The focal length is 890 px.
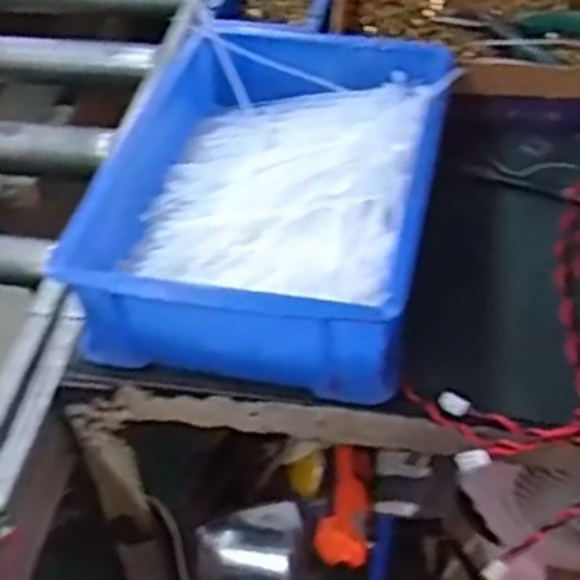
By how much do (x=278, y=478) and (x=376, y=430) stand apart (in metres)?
0.405

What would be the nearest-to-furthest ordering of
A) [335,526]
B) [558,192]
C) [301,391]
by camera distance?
[301,391] < [558,192] < [335,526]

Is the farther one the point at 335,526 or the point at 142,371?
the point at 335,526

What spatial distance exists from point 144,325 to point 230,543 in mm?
328

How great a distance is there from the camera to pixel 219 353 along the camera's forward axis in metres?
0.530

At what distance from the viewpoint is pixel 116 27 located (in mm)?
1228

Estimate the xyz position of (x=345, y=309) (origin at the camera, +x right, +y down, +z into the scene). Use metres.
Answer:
(0.030, 0.010, 0.481)

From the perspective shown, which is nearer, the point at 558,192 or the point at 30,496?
the point at 30,496

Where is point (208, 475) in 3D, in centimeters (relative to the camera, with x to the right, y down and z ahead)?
(-7.7, 17.2, 84.4)

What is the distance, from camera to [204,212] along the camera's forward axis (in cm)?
59.7

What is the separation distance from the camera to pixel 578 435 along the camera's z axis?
518mm

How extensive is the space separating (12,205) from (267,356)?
714 mm

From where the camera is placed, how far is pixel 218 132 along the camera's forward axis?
67.8cm

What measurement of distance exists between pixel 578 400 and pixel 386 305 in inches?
5.63

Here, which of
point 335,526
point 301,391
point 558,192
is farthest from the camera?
point 335,526

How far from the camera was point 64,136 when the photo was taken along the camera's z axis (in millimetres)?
778

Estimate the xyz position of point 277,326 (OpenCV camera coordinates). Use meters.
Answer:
(-0.008, 0.020, 0.501)

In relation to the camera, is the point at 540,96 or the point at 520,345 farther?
the point at 540,96

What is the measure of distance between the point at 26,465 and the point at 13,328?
0.113 meters

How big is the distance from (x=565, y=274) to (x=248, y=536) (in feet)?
1.207

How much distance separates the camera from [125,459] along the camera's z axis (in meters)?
0.617

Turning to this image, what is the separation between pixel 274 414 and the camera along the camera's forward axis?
1.829 ft

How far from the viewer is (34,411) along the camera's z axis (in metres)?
0.560
